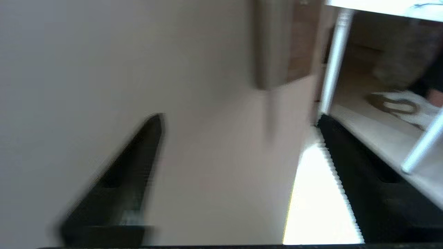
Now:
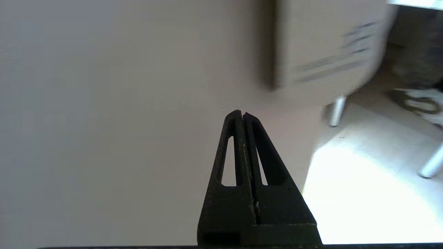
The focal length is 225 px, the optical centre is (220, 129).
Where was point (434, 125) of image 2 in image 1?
[412, 124]
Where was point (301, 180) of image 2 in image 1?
[292, 176]
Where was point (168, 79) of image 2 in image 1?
[176, 80]
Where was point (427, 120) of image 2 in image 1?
[405, 120]
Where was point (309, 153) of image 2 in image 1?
[299, 149]
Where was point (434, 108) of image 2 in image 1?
[411, 108]
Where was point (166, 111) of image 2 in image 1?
[173, 110]
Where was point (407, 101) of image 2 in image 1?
[385, 103]
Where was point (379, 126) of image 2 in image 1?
[362, 126]
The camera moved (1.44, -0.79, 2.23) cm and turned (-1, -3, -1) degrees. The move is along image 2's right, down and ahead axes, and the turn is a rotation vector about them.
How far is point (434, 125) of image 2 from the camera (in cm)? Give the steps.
In image 1: (412, 124)
Lens distortion: too large to triangulate
Depth ≈ 118.7 cm
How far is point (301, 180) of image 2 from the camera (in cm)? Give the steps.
In image 1: (292, 176)
Lens distortion: small
Without the rotation = (292, 176) rotated by (1, 3, 1) degrees = (304, 174)
Parallax in y = 174 - 180 = -6 px, too small to triangulate
Depth ≈ 46.7 cm
